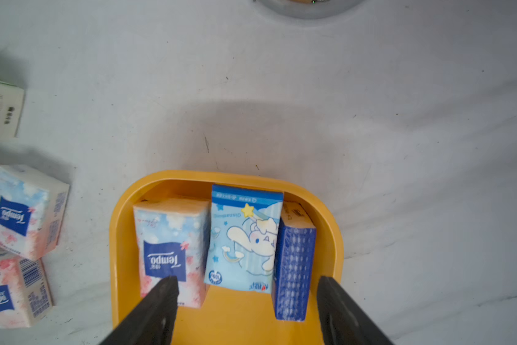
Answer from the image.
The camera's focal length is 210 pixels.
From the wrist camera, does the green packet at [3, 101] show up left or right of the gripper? left
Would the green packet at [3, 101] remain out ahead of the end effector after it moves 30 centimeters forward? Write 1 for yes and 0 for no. 0
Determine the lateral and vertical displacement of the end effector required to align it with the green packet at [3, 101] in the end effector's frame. 22.3 centimeters left, then 5.6 centimeters up
